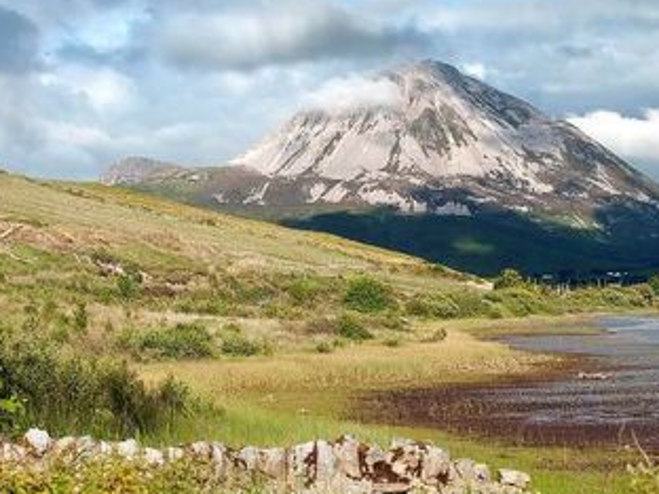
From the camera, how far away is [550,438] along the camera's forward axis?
27.0m

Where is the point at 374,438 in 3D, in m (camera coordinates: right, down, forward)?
(0.77, 3.22, 20.69)

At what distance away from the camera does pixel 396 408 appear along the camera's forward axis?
33.4m

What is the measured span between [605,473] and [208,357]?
1032 inches

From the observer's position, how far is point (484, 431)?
1113 inches

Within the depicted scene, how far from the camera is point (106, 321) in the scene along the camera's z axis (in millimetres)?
50899

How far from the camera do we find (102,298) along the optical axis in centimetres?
6575

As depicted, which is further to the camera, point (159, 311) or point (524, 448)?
point (159, 311)

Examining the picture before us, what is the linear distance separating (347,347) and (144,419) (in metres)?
33.1

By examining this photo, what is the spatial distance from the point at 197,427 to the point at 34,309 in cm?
3295

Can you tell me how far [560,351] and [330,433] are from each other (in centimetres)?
3823

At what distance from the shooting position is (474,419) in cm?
3102

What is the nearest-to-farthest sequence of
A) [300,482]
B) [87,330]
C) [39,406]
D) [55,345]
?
[300,482] < [39,406] < [55,345] < [87,330]

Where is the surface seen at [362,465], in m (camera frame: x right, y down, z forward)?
(0.39, 2.58, 14.52)

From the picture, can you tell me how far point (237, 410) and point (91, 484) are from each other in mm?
16551

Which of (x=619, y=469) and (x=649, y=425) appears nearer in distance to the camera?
(x=619, y=469)

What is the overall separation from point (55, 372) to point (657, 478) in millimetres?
17476

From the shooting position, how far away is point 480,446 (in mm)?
24921

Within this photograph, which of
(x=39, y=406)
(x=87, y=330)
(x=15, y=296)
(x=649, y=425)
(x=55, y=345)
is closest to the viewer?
(x=39, y=406)

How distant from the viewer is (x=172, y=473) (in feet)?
30.5

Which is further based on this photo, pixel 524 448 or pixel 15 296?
pixel 15 296

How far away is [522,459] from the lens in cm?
2296

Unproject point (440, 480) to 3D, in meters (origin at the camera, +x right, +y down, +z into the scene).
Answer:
(1.34, 2.82, 14.83)
